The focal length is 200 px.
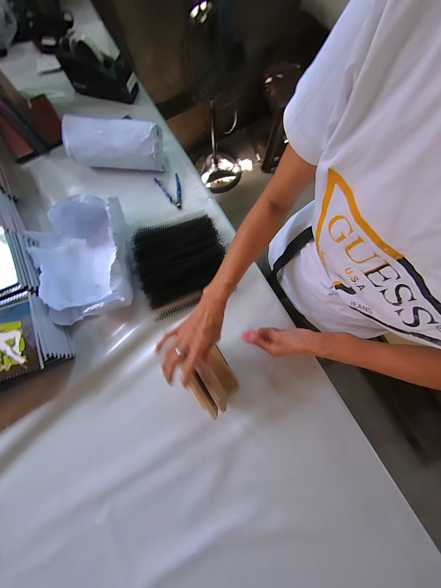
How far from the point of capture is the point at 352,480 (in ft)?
2.48

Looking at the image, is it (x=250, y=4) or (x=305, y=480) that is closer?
(x=305, y=480)

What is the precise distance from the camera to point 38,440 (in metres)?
0.43

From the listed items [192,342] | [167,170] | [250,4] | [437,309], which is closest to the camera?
[437,309]

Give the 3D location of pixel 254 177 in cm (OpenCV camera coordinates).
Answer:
(28.1, -97.8, 163.2)

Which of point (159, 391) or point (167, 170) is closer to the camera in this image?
point (159, 391)

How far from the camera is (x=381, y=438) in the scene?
3.791 feet

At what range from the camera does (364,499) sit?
714 millimetres

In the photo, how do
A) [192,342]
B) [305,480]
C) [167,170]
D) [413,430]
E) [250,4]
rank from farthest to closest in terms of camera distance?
[413,430]
[250,4]
[305,480]
[167,170]
[192,342]

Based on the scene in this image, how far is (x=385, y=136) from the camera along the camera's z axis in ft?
0.52

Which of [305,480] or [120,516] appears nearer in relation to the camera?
[120,516]

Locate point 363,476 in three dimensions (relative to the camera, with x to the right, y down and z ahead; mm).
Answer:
(569, 728, 778)

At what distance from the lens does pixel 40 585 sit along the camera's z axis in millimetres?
391

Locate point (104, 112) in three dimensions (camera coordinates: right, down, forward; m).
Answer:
(-0.399, -0.625, 0.673)

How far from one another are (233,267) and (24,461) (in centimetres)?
61.3

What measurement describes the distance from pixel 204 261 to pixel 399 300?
35.3 cm

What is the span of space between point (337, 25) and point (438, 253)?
21.2 cm

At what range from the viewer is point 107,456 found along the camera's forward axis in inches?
17.24

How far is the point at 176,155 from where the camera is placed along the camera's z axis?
60.2 cm

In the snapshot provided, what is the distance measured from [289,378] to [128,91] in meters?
0.99

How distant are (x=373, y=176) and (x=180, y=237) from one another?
0.39 meters

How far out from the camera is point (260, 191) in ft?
5.33

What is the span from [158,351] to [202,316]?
10.2 centimetres
